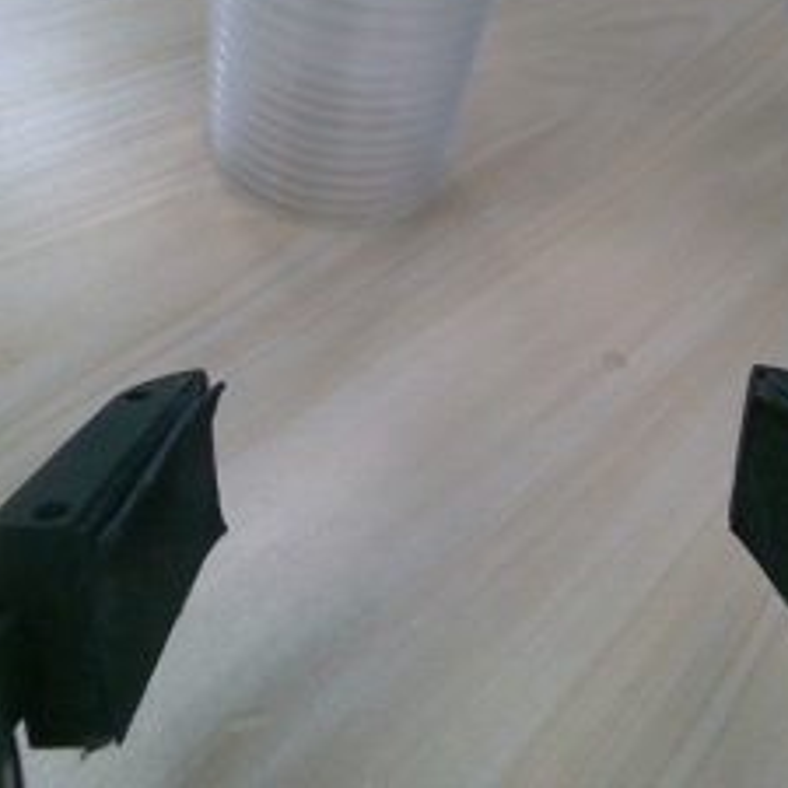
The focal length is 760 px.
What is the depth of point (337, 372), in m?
0.184
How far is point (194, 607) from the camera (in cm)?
14.5
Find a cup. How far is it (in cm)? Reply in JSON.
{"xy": [348, 26], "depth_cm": 16.7}
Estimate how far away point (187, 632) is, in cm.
14.2
